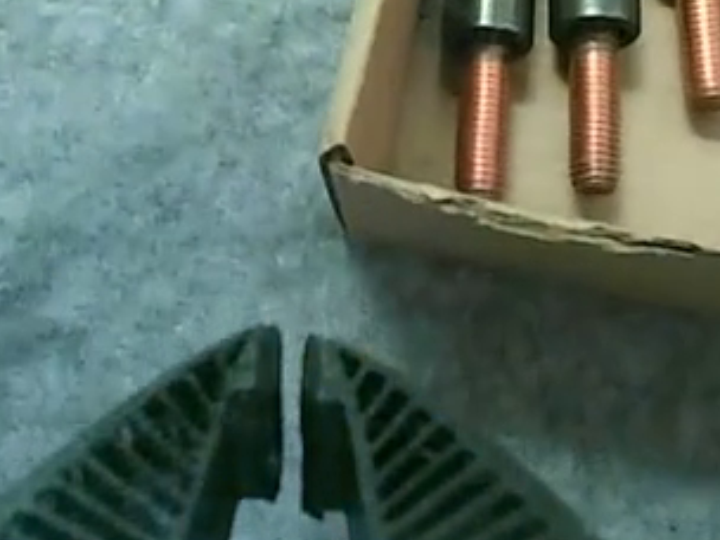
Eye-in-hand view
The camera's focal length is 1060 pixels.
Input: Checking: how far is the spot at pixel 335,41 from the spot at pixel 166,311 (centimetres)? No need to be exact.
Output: 7 cm.
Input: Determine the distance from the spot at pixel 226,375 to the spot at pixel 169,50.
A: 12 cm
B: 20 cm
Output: A
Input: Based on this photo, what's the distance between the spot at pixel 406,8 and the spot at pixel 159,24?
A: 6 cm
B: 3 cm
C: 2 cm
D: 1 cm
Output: A
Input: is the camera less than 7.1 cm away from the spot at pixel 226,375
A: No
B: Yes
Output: A
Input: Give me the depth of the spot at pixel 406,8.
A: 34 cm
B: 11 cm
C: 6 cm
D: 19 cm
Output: D
